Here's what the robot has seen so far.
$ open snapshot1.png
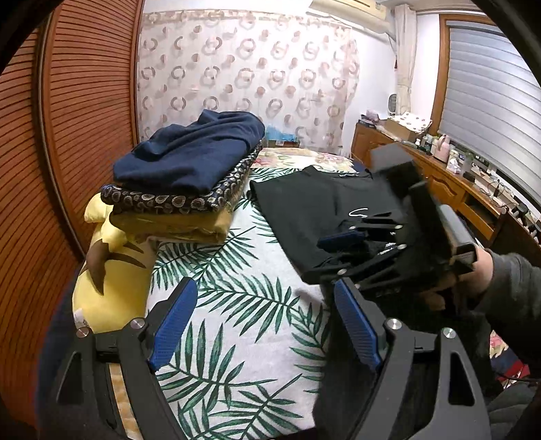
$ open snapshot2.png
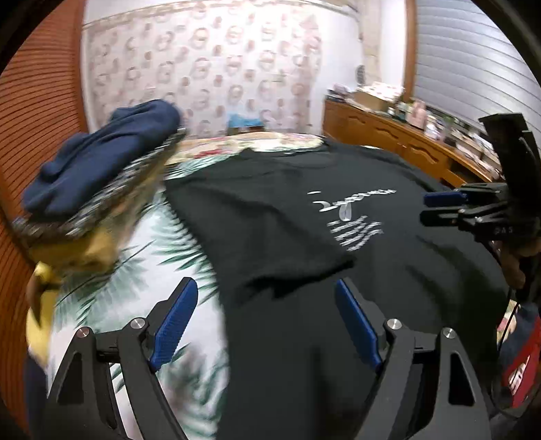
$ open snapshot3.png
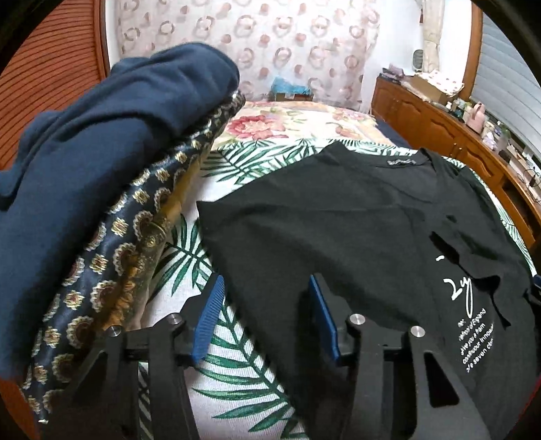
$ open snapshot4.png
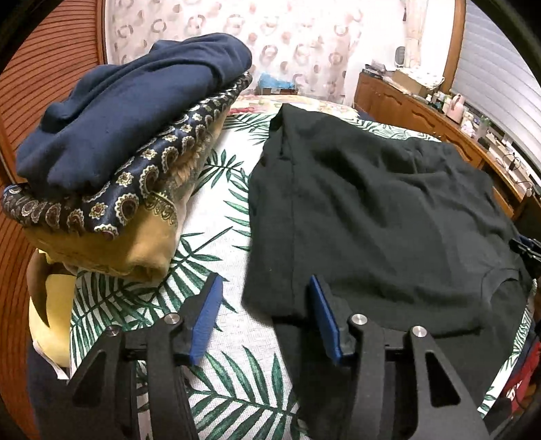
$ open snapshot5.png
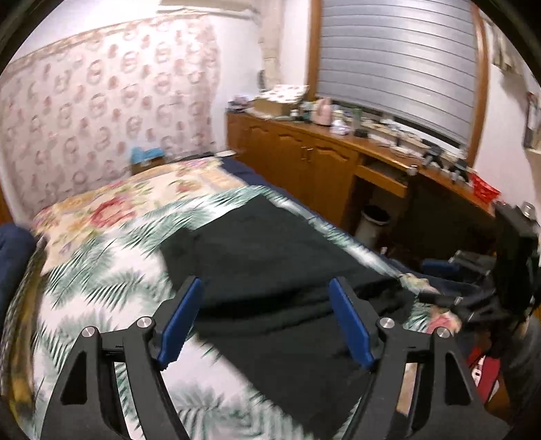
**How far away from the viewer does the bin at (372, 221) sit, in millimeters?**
Its depth is about 1375 mm.

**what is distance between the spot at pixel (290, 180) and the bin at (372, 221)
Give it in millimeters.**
I'd say 709 mm.

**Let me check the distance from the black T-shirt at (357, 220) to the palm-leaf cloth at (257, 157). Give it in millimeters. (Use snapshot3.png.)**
Estimated: 127 mm.

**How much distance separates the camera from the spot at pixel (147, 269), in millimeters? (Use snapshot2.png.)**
Estimated at 183 mm.

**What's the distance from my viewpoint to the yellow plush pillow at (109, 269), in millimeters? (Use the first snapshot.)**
That's 275 mm.

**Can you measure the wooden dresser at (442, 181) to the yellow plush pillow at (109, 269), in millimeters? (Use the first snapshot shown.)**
About 1762 mm, straight-line.

